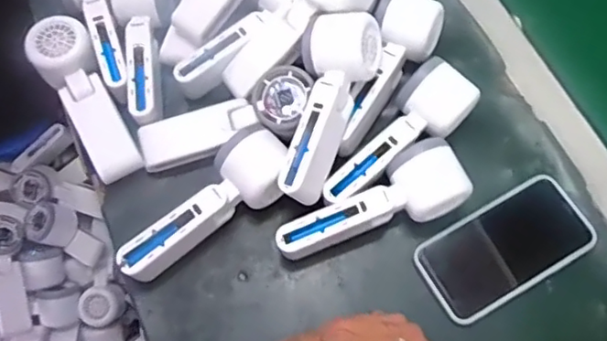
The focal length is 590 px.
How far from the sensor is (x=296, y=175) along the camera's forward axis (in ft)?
1.55

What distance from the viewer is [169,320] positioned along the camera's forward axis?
0.49m

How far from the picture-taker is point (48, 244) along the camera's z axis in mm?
812

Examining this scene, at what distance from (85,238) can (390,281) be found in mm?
502

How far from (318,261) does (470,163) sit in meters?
0.17

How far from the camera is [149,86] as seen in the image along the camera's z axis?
0.52m

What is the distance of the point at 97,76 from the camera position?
535 mm

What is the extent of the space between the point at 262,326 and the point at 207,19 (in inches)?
11.09

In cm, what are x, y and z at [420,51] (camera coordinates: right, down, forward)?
(10.7, -10.9, 54.1)

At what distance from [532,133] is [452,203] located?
112 millimetres

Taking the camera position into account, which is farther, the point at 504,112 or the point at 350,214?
the point at 504,112

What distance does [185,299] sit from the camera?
50.0 centimetres

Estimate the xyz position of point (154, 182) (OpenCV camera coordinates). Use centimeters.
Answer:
(-13.5, 1.1, 53.7)

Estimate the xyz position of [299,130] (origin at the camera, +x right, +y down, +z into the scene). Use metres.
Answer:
(-0.003, -0.033, 0.486)

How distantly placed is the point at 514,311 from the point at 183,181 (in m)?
0.31

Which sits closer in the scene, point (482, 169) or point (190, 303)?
point (190, 303)

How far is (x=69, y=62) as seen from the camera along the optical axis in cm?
52.9

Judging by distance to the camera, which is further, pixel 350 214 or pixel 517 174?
pixel 517 174

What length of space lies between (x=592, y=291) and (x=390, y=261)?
16.2cm

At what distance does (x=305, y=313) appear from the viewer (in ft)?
1.62

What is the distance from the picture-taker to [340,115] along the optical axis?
499mm
